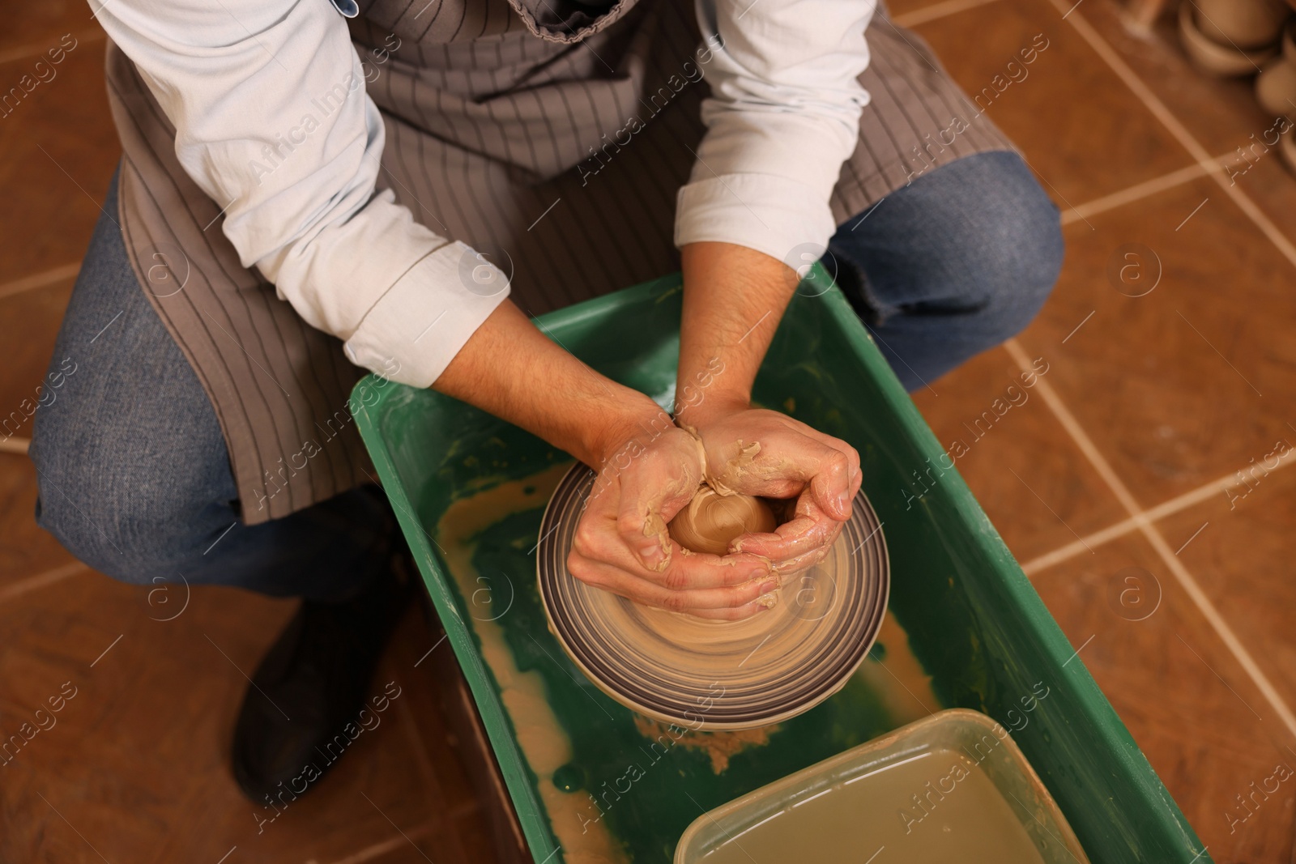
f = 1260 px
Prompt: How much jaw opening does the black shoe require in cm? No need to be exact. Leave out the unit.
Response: 10

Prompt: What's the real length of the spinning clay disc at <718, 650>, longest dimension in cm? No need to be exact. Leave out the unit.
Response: 21

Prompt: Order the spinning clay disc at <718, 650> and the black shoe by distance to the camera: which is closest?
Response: spinning clay disc

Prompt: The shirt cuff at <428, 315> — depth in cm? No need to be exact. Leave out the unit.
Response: 84

